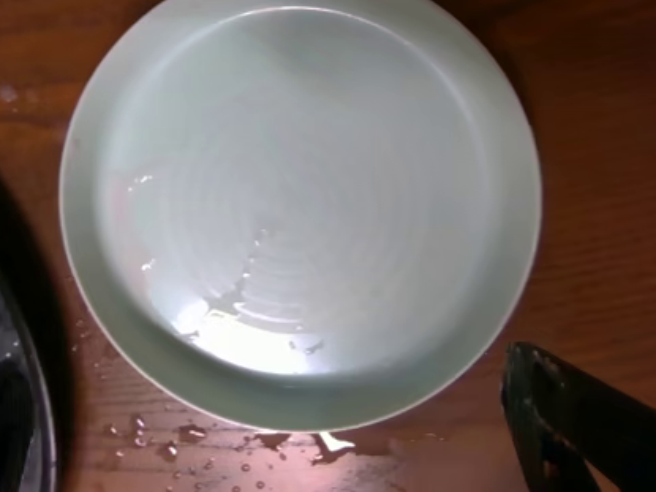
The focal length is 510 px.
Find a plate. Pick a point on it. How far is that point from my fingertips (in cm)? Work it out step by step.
Where the fingertips would meet: pixel (252, 393), depth ~ 9.5 cm
Plate: pixel (301, 204), depth ~ 22.4 cm
Forward = object depth - fingertip depth = 22.4 - 9.5 = 12.9 cm
Right of the fingertips ~ 2.1 cm
Down from the fingertips ~ -3.5 cm
Distance = sqrt(forward**2 + right**2 + down**2) = sqrt(12.9**2 + 2.1**2 + (-3.5)**2) = 13.5 cm
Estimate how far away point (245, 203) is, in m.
0.23
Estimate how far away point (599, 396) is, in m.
0.07
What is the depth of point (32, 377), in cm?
24.9
